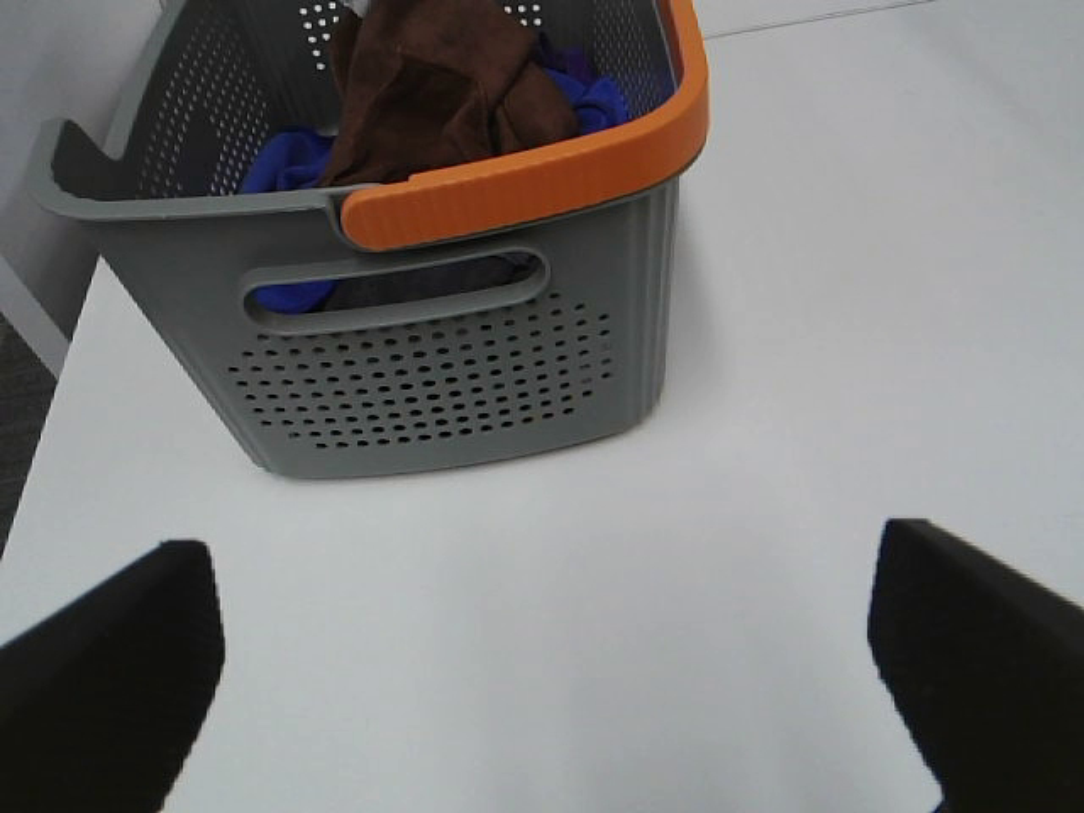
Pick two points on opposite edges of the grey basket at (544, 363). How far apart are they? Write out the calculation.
Actual size ≈ 28.9 cm
Edges: (109, 137), (645, 413)
Apparent size = √((645 - 109)² + (413 - 137)²) = 603 px
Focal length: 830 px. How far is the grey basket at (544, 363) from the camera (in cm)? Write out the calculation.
Distance = focal length · actual size / apparent size = 830 · 28.9 / 603 = 39.8 cm
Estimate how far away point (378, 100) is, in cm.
48.8
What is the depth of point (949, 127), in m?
0.593
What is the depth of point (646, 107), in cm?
45.8
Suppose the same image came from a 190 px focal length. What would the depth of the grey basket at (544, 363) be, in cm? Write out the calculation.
Distance = focal length · actual size / apparent size = 190 · 28.9 / 603 = 9.1 cm
